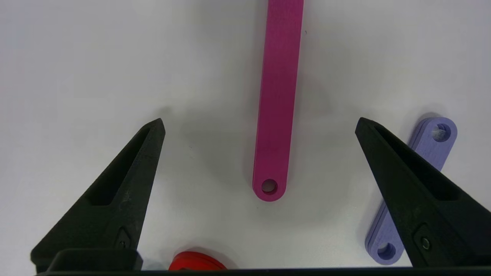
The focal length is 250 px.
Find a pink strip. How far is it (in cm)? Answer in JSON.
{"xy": [277, 157], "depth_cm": 13.5}
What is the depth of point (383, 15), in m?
0.141
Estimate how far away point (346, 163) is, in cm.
14.5
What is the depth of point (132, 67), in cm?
14.2
